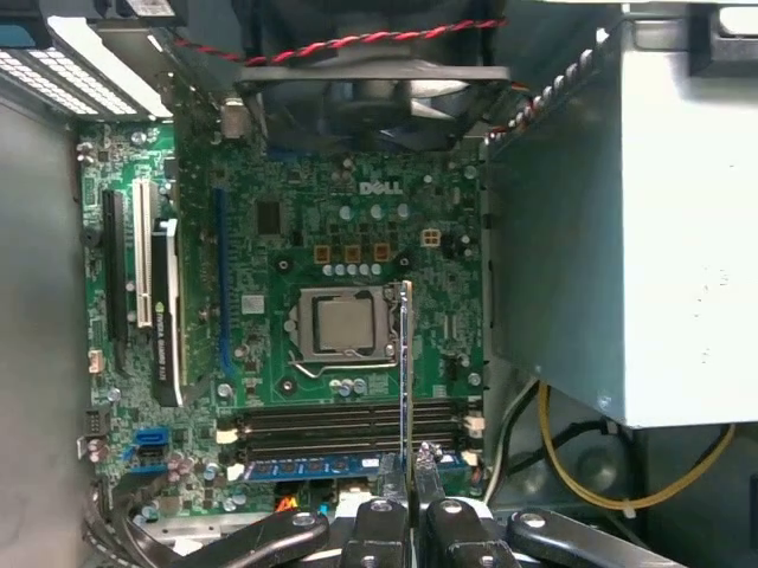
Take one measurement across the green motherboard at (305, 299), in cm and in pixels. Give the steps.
Physical span: about 24.3 cm
Opposite edges: (87, 304), (481, 295)
Span in the image = sqrt((481 - 87)^2 + (304 - 295)^2) = 394 px
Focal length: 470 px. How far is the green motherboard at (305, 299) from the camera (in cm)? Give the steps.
Depth = focal length * physical span / span in the image = 470 * 24.3 / 394 = 29.0 cm
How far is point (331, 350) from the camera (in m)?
0.29
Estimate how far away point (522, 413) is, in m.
0.32
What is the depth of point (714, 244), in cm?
16.2
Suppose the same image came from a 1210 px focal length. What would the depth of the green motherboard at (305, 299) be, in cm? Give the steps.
Depth = focal length * physical span / span in the image = 1210 * 24.3 / 394 = 74.6 cm
